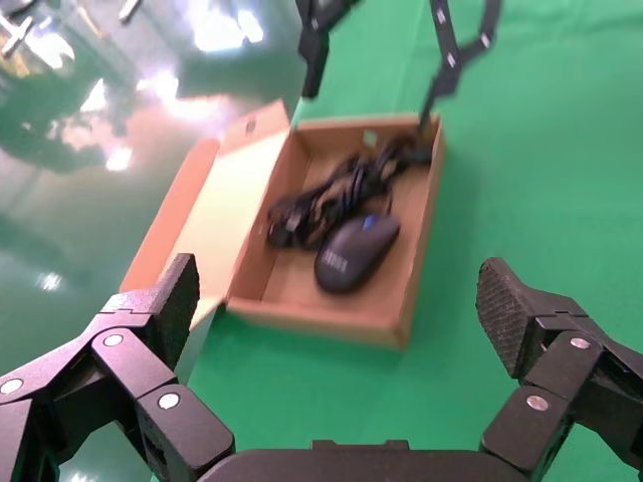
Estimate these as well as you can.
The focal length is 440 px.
<question>Could you tell me whether the mouse @ (x=353, y=251) would fit into a gap 2 cm wide? Return JSON.</question>
<answer>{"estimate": false}</answer>
<question>The mouse @ (x=353, y=251) is how far from the camera? [centimetres] Return JSON.</question>
<answer>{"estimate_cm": 44.6}</answer>
